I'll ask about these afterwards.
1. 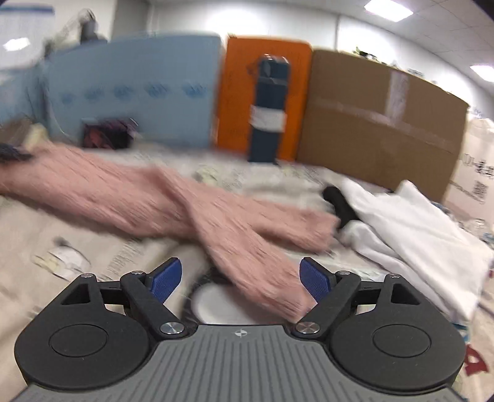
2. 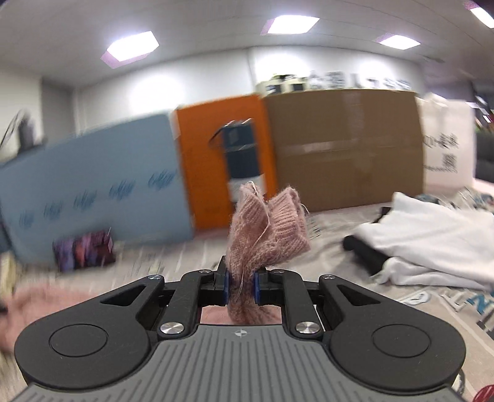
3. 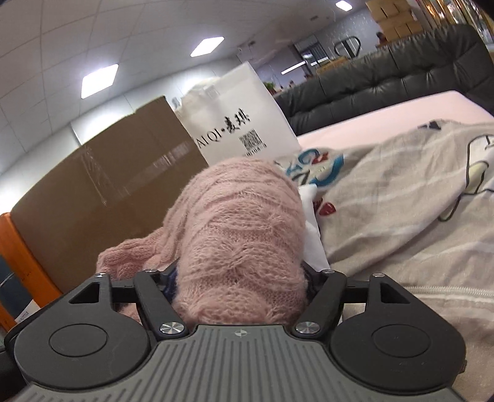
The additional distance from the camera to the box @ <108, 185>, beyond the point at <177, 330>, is 329 millimeters.
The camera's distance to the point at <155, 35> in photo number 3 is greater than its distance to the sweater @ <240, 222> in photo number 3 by 2365 millimeters.
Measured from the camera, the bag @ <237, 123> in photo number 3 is 530 millimeters away.
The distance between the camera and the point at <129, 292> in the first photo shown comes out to 73 millimeters.
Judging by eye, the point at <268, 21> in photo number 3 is 3820 millimeters from the camera.
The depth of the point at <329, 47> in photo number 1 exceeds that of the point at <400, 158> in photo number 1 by 2612 millimeters.
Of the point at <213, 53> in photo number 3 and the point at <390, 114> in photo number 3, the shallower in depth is the point at <390, 114> in photo number 3.
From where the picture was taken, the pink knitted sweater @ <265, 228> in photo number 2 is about 113 millimeters away.
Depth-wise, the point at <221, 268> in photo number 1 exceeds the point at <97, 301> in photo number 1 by 99 millimeters.
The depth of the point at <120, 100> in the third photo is 3620 millimeters.
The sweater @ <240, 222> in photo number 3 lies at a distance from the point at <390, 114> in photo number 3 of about 529 millimeters.
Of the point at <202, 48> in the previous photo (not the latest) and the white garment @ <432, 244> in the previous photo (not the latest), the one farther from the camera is the point at <202, 48> in the previous photo (not the latest).
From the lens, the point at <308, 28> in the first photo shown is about 2973 millimeters away.
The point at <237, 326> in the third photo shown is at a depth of 59 millimeters.
